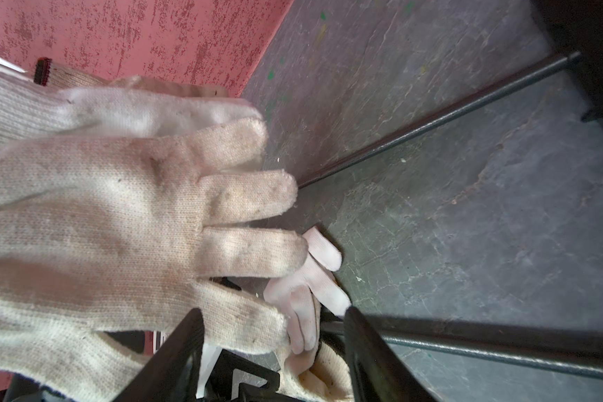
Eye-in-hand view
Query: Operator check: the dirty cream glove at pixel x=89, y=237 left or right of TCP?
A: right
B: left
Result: B
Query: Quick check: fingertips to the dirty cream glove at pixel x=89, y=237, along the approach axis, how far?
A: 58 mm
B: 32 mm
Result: B
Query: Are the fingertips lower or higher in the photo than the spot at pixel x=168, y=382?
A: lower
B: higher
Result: B
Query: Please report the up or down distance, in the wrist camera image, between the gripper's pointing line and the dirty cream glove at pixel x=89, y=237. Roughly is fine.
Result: 15 mm up
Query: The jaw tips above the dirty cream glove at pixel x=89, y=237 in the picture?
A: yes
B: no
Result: B
